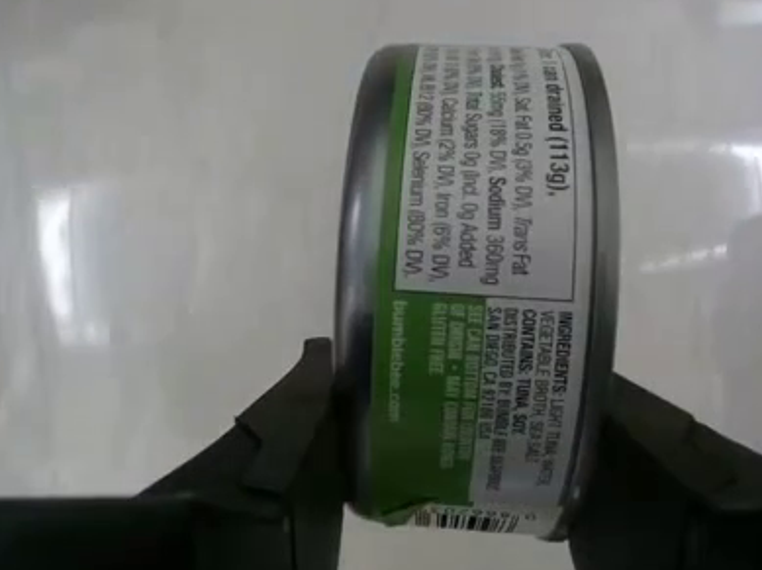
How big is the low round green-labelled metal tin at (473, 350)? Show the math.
True size ≈ 6.3 cm
Opposite edges: (466, 528), (487, 48)
Apparent size = √((487 − 466)² + (528 − 48)²) = 480 px
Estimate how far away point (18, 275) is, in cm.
21.9
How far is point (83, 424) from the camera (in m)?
0.22
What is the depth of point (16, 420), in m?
0.22
